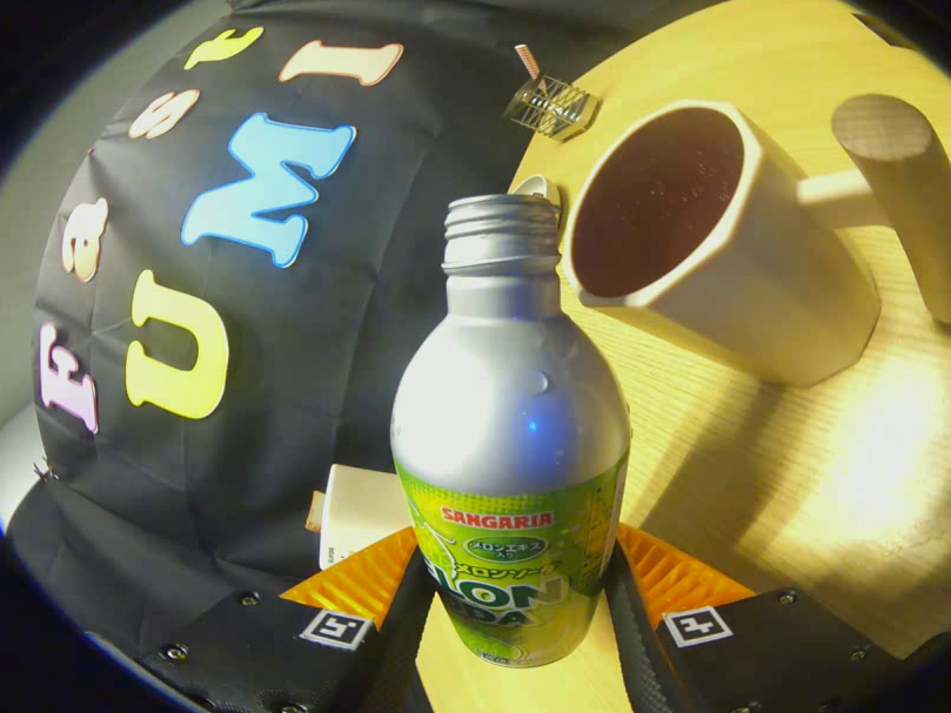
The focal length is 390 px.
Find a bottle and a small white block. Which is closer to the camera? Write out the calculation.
Bottle: at (509, 431), depth ≈ 7.8 cm
Small white block: at (356, 513), depth ≈ 43.6 cm
Comparison: 7.8 < 43.6
Closer: bottle
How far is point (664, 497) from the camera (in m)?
0.178
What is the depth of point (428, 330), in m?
0.700
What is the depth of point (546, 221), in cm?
8.4
